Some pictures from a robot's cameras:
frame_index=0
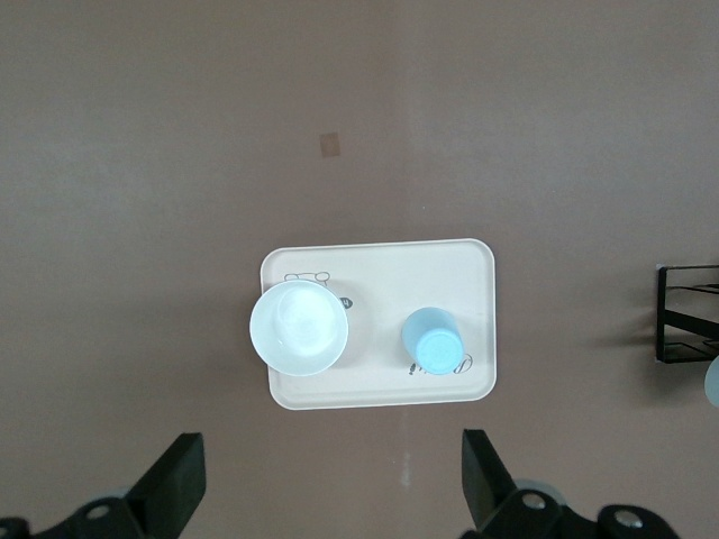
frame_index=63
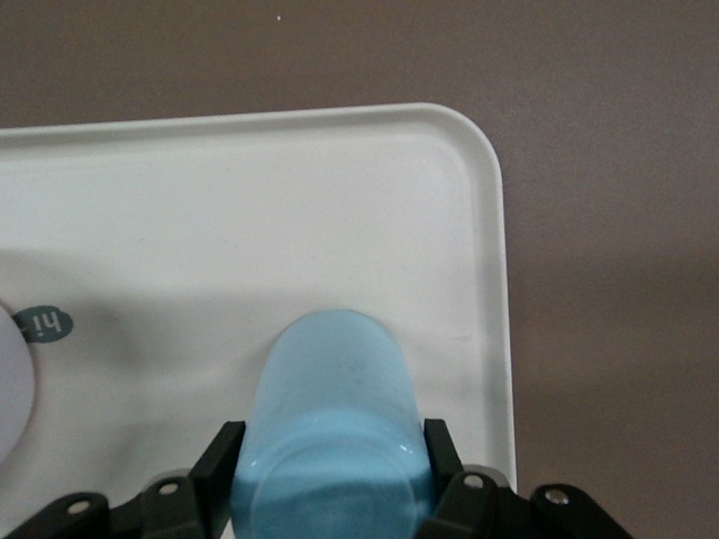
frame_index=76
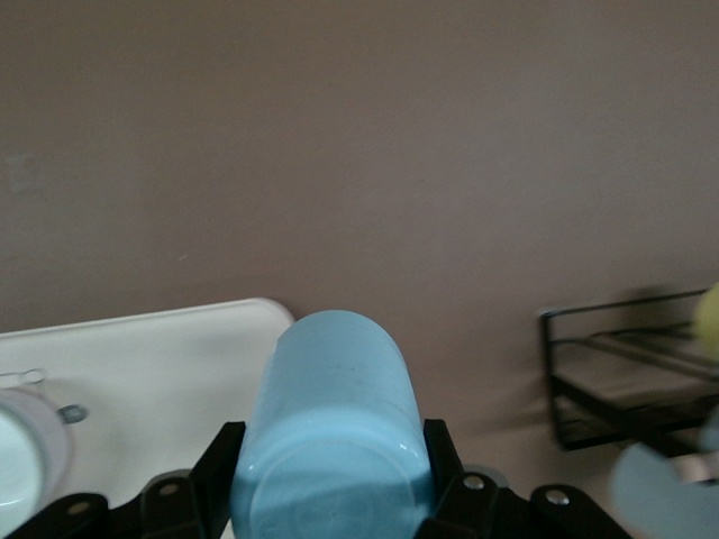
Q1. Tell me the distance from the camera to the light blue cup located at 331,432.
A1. ~11.3 centimeters

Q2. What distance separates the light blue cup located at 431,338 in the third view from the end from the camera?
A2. ~49.6 centimeters

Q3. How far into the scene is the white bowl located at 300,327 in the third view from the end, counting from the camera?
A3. ~56.8 centimeters

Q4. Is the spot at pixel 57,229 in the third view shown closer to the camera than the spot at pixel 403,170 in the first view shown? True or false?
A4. true

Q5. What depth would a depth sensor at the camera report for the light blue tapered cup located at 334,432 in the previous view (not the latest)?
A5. ~12.1 centimeters

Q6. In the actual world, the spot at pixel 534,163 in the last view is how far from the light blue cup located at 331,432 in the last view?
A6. ~35.7 centimeters

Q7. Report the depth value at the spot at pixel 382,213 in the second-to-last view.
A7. ~19.0 centimeters

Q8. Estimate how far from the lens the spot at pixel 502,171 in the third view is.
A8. ~39.4 centimeters

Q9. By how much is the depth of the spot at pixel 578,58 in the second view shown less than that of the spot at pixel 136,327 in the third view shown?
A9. 17.8 centimeters

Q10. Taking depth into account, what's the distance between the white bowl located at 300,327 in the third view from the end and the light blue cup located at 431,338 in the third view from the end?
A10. ~17.5 centimeters

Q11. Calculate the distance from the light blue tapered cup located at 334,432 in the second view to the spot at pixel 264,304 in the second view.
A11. ~8.3 centimeters

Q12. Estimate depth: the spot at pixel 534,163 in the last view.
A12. ~39.6 centimeters

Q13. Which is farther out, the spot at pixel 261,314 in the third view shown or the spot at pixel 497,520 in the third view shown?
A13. the spot at pixel 261,314 in the third view shown

